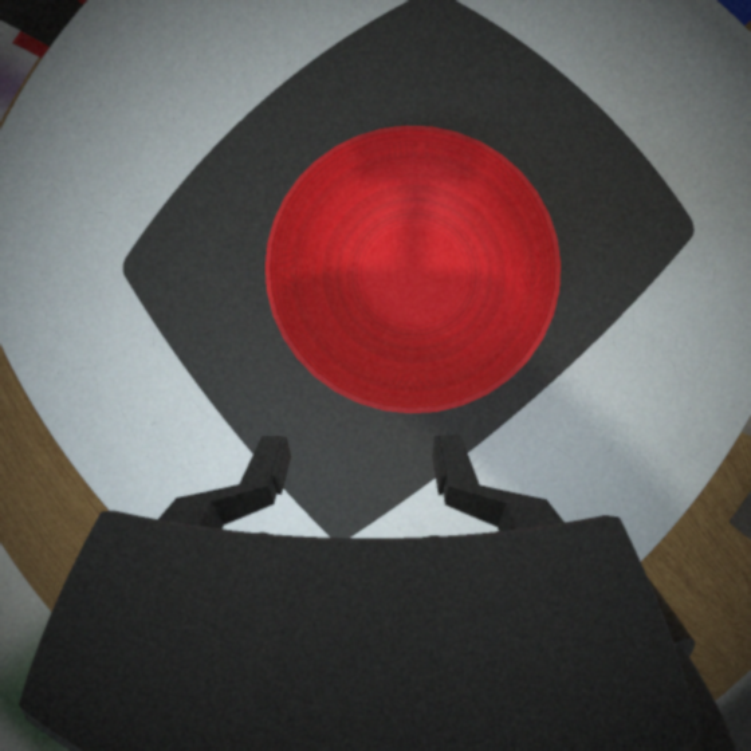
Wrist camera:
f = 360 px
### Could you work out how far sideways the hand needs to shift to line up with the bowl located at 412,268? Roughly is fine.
right by 3 cm

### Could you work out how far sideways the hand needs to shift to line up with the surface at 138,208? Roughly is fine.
left by 24 cm

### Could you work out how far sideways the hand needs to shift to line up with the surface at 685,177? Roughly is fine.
right by 29 cm

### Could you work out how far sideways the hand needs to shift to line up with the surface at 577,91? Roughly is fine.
right by 18 cm

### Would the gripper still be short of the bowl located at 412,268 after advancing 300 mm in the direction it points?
no

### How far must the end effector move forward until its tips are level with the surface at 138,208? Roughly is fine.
24 cm

